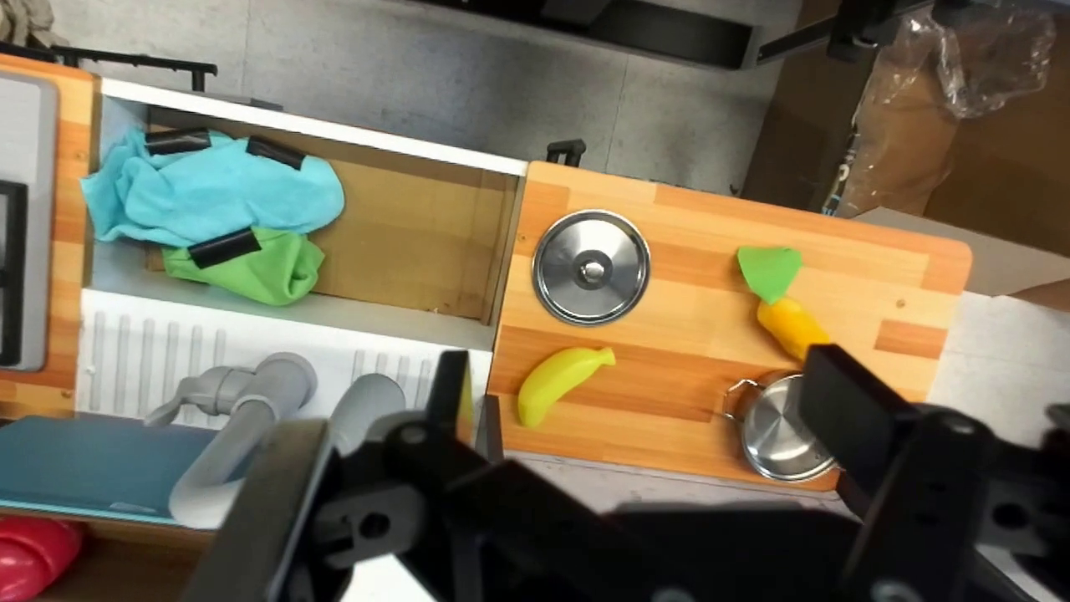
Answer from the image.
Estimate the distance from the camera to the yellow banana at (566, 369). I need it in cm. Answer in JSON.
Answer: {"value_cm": 50.2}
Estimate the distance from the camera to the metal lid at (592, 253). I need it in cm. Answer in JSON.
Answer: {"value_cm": 50.0}
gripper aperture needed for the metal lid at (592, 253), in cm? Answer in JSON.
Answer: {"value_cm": 9.6}
